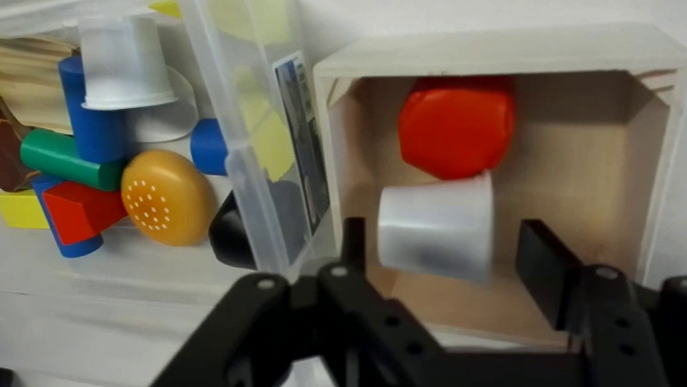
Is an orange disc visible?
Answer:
Yes.
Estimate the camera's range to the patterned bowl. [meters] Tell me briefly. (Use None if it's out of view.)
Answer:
None
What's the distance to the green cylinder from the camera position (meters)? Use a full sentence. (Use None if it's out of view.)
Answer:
The camera sees the green cylinder at a depth of 0.309 m.
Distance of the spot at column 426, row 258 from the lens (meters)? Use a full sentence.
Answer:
The depth at the spot at column 426, row 258 is 0.205 m.
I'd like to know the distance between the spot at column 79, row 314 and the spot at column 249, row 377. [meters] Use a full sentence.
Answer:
Going straight from the spot at column 79, row 314 to the spot at column 249, row 377 covers 0.429 m.
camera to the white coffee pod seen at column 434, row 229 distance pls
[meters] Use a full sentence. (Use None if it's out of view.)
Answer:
From the viewpoint of this photo, the white coffee pod seen at column 434, row 229 is 0.198 m away.
